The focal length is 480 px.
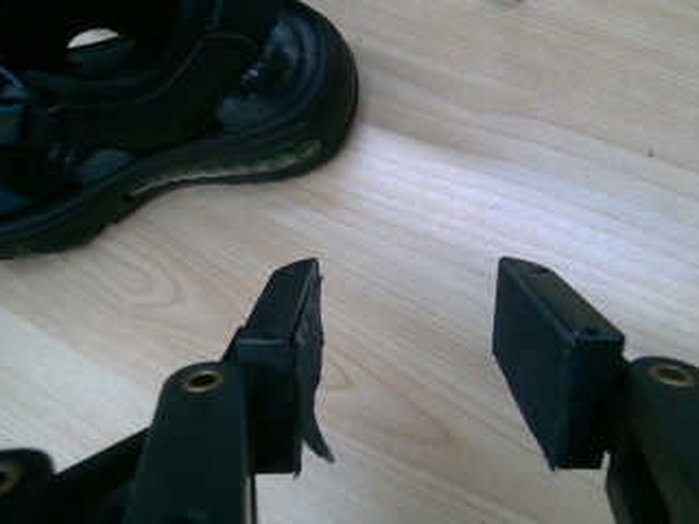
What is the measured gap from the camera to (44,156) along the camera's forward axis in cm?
17.4

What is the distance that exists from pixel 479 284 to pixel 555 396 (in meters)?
0.103

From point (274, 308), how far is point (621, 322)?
0.137 m

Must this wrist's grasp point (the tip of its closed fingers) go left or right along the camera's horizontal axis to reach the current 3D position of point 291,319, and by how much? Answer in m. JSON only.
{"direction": "left", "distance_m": 0.023}

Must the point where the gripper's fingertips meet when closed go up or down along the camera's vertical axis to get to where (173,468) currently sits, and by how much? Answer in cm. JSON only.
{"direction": "down", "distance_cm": 1.7}

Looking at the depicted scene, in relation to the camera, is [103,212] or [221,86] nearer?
[221,86]

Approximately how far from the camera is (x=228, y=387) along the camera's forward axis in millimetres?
68

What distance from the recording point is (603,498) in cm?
15.0

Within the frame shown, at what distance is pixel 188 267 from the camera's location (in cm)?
19.5

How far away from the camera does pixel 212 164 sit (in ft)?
0.608

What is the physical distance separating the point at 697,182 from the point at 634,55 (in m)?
0.061

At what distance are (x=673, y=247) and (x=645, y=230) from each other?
0.011 m

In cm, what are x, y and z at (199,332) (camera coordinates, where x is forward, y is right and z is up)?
(18.6, -5.8, -2.7)

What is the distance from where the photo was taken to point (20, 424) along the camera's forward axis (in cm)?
18.6

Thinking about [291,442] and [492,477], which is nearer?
[291,442]

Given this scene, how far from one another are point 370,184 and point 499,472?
4.59 inches

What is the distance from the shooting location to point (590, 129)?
0.612ft

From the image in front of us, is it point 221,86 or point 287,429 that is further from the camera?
point 221,86

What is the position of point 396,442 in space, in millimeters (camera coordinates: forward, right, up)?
(164, 16, -63)

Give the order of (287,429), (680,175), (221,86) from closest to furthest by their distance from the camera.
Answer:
(287,429) < (221,86) < (680,175)

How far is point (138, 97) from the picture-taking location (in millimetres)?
144

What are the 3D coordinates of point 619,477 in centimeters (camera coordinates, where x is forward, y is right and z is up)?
(6.8, 4.0, -3.2)

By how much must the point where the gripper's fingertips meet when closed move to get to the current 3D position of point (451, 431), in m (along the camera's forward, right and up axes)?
(0.051, 0.021, -0.052)

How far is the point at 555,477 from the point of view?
0.505ft

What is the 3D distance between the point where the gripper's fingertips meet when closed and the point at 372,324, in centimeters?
6.8

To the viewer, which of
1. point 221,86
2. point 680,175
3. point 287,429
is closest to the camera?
point 287,429

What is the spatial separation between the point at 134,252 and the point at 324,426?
0.349ft
